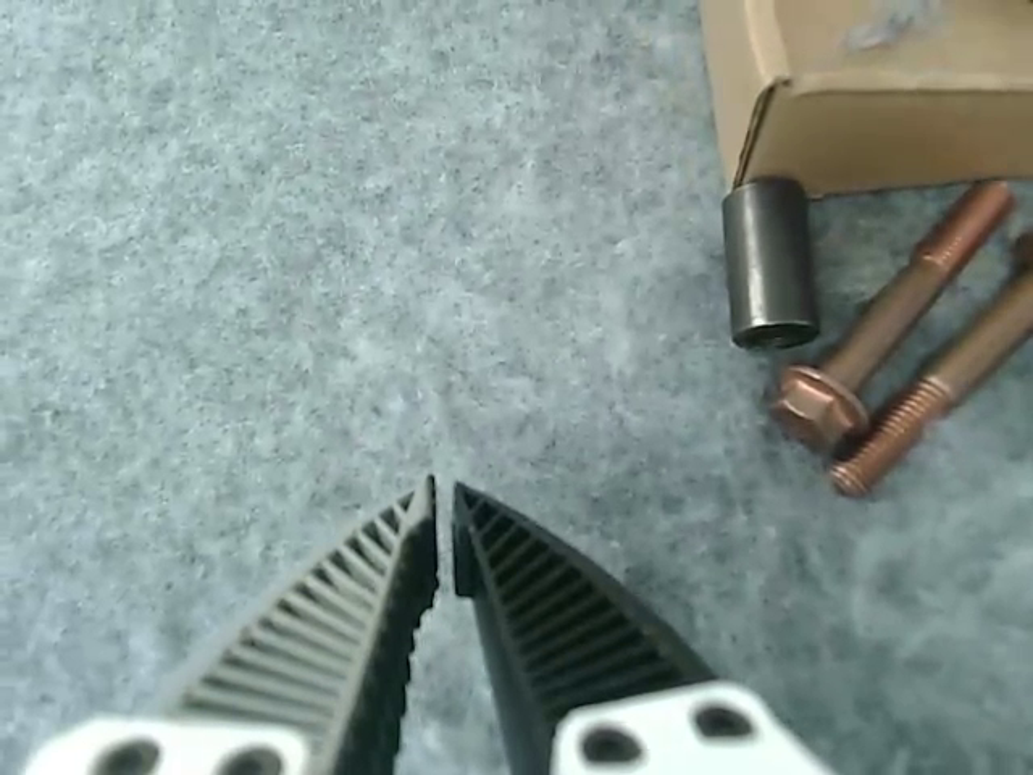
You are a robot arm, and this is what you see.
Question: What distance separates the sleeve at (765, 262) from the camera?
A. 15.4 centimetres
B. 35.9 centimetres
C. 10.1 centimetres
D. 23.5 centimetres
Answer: A. 15.4 centimetres

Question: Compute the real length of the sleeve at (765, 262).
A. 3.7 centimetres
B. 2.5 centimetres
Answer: A. 3.7 centimetres

